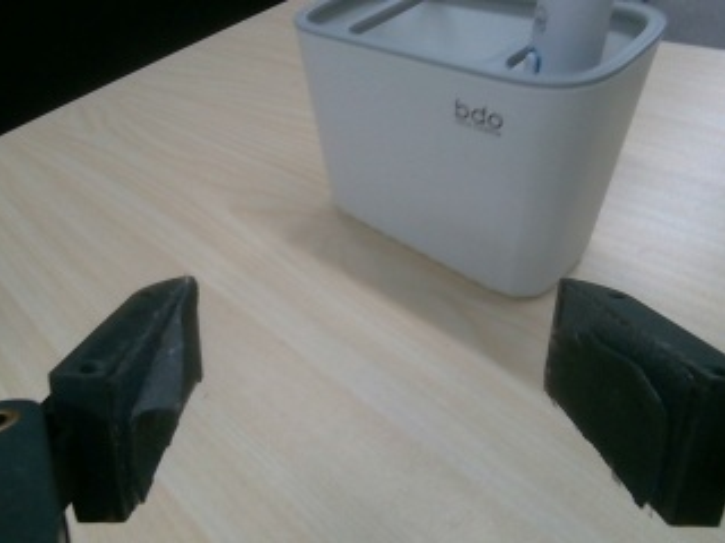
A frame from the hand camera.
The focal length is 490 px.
The estimated depth of the white caddy at x=465, y=159 from the camera is 8.0 inches.
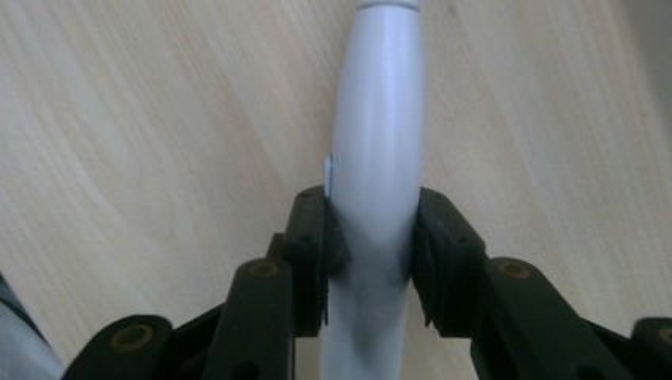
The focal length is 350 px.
The estimated depth of the long white tube at x=378, y=159 from the camera is 3.4 inches.
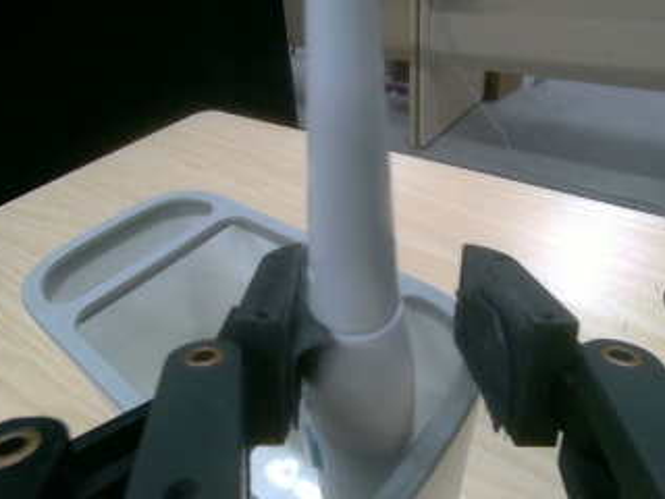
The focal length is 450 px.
The estimated depth of the spot at pixel x=514, y=300 from the camera is 2.9 inches.
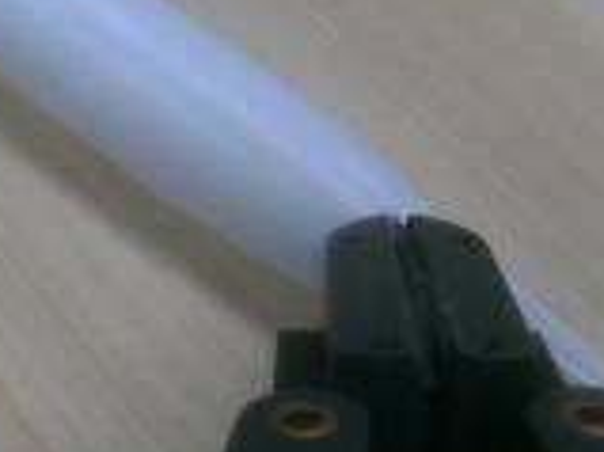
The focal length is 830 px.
The estimated depth of the spot at pixel x=1, y=191 from the camera is 5.2 inches.
